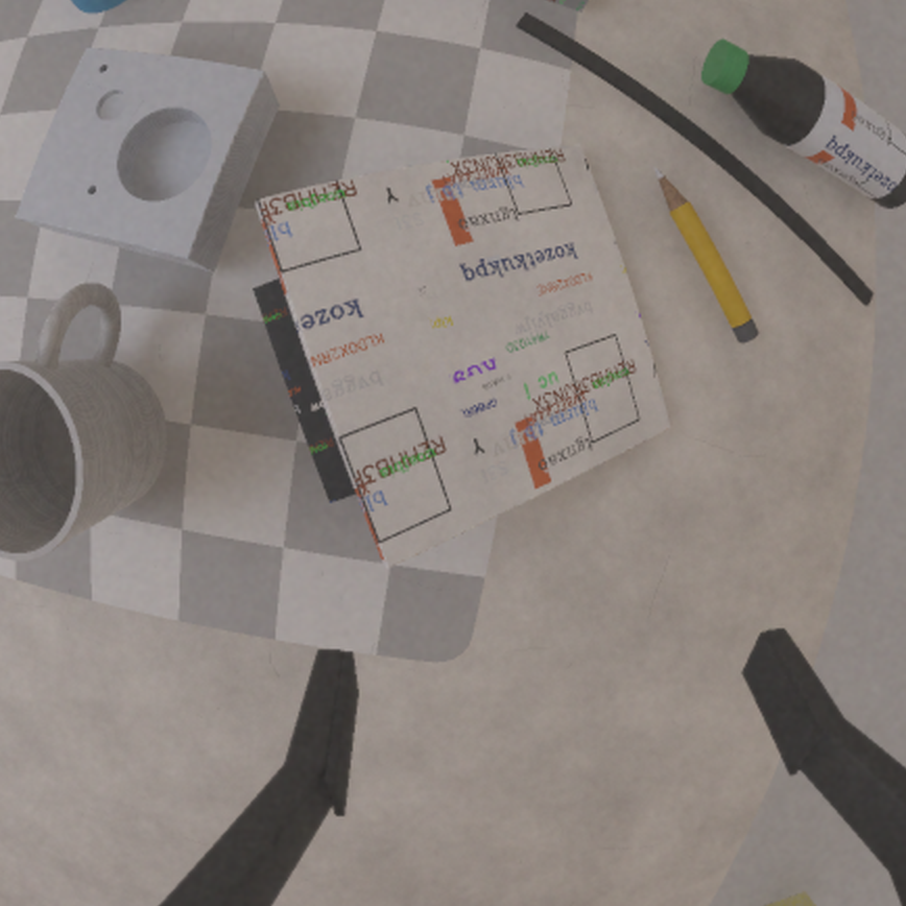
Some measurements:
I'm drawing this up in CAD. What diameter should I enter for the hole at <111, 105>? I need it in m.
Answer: Approx. 0.017 metres.
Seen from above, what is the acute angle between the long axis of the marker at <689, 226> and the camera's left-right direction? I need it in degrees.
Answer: Approx. 57 degrees.
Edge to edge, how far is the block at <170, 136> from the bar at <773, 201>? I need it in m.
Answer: Approx. 0.133 metres.
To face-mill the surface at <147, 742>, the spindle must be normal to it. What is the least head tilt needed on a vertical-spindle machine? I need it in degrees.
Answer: Approx. 0 degrees.
